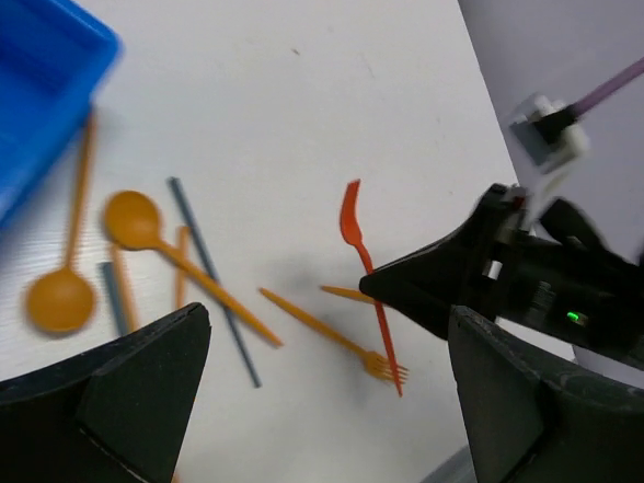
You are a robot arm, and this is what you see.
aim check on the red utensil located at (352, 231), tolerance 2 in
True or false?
false
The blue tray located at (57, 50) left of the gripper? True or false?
true
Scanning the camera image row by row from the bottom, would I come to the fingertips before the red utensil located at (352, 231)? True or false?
true
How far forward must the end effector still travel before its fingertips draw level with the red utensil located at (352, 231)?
about 13.9 cm
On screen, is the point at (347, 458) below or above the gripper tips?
below
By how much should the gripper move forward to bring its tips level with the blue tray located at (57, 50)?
about 20.1 cm
